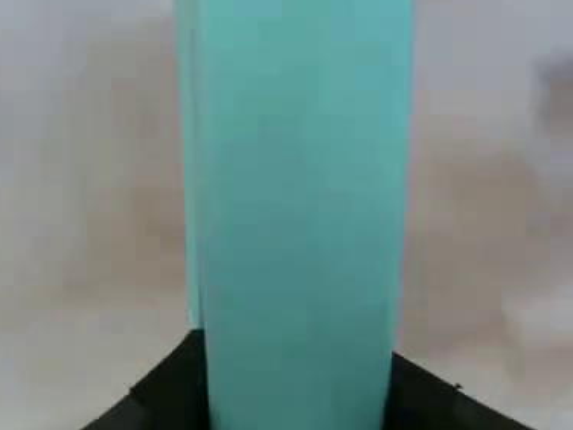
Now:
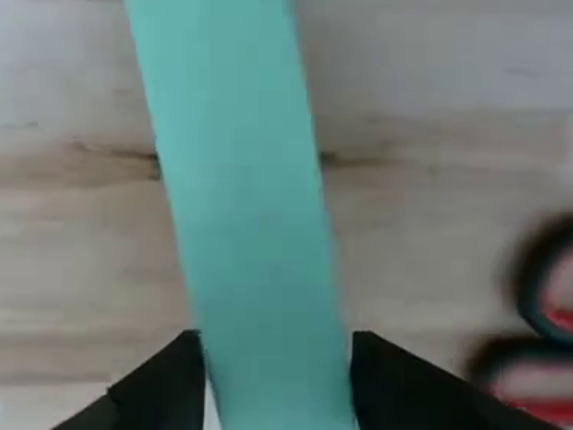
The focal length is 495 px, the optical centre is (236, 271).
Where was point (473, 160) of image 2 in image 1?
out of view
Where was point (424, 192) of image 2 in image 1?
out of view
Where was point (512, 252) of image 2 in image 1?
out of view
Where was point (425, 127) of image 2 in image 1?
out of view
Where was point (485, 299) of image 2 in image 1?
out of view
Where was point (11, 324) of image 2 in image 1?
out of view
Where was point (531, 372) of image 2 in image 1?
out of view
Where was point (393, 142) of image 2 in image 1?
out of view
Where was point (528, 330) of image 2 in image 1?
out of view
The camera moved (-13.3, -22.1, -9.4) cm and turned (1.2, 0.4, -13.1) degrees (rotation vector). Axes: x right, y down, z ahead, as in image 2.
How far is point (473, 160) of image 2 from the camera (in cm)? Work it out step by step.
In image 1: out of view, so can't triangulate
Depth ≈ 14.8 cm
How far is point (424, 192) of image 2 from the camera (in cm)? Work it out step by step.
In image 1: out of view, so can't triangulate
Depth ≈ 15.2 cm
